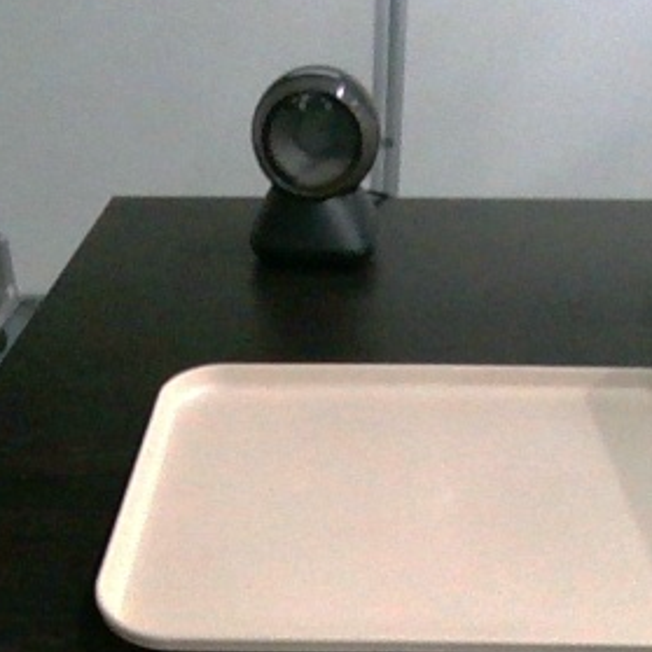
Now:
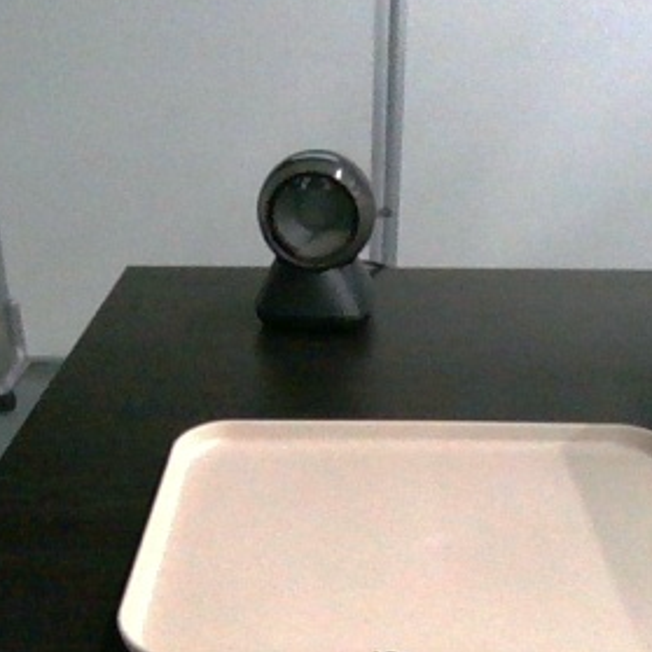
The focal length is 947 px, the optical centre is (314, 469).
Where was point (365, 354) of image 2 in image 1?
[368, 291]
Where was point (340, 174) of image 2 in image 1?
[341, 92]
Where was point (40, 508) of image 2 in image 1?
[14, 462]
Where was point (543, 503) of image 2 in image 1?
[564, 456]
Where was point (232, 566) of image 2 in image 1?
[224, 528]
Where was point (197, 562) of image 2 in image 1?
[185, 523]
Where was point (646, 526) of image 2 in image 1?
out of view
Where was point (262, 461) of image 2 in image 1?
[257, 410]
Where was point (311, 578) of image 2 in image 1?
[311, 541]
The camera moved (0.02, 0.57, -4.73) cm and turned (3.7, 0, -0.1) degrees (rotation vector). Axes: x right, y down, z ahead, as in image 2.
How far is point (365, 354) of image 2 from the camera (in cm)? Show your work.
Same point in image 1: (368, 291)
Lens distortion: small
Corrected for the turn = (368, 291) rotated by (-3.7, 0, 0.1) degrees = (368, 354)
Shift in x = 368 - 365 = 3 px, too small to triangulate
Depth by eye ≈ 71.8 cm
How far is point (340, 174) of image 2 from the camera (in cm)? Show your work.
Same point in image 1: (341, 92)
Lens distortion: small
Corrected for the turn = (341, 92) rotated by (-3.7, 0, 0.1) degrees = (341, 161)
Shift in y = 161 - 174 = -13 px
Pixels from centre = 161 - 469 = -308 px
Depth = (focal length × move down - pixels from centre × move ahead) / shift = (947 × 0.57 - (-308) × (-4.73)) / (-13) = (539.79 - 1456.84) / (-13) = -917.05 / (-13) = 70.5 cm
